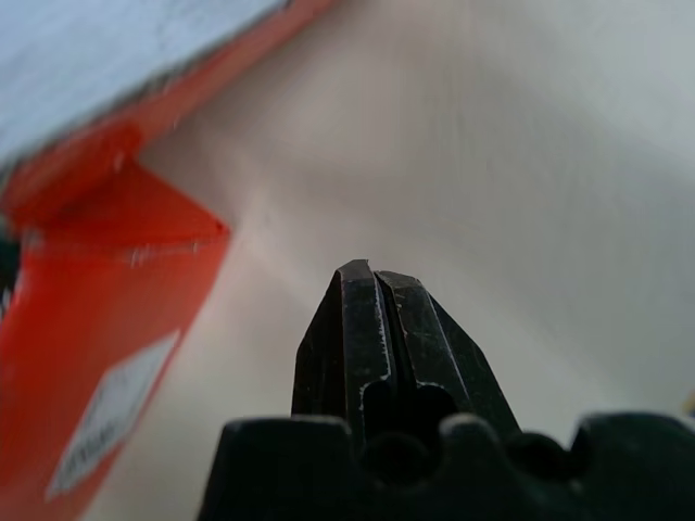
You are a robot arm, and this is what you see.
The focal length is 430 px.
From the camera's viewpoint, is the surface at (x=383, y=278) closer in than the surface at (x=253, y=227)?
yes
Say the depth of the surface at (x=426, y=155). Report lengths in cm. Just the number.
14.4
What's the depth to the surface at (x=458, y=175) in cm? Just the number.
14.3
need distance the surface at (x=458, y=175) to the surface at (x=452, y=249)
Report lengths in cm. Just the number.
2.5
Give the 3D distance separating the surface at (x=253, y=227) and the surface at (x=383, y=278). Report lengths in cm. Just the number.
7.5
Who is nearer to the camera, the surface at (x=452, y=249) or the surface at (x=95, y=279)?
surface at (x=95, y=279)
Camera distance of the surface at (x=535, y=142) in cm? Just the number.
14.0
